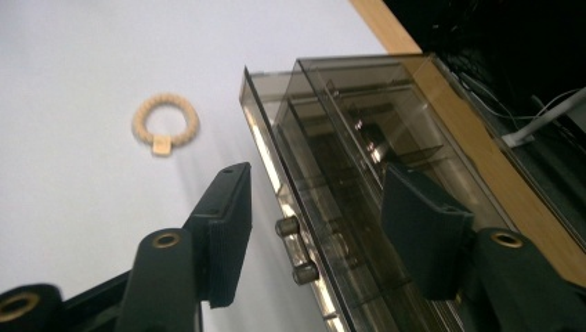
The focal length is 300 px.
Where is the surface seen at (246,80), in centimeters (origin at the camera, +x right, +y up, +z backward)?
(-2.9, 5.3, -18.9)

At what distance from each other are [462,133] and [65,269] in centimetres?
29.6

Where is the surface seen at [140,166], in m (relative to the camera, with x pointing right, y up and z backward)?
(-0.123, -0.001, -0.243)

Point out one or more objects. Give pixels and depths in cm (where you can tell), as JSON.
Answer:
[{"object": "white table", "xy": [68, 208], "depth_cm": 21.3}, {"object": "smoky drawer box", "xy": [360, 172], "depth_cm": 17.2}, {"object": "cream bracelet", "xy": [166, 122]}]

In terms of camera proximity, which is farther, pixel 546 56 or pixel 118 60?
pixel 546 56

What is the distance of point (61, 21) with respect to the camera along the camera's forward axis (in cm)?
29.5

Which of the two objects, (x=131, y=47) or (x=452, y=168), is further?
(x=131, y=47)

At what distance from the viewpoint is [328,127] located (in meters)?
0.193

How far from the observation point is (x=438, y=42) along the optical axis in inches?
66.60

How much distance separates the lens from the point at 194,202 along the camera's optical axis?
9.42 inches

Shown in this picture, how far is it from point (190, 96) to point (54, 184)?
132mm

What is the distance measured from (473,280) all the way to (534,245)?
14mm

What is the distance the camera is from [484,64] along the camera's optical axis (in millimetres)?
1799

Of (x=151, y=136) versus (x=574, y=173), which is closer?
(x=151, y=136)

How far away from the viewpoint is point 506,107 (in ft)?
5.369

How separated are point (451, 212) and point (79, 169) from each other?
256 millimetres

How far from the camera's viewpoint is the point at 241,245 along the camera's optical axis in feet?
0.279

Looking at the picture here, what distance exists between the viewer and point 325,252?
0.144 meters
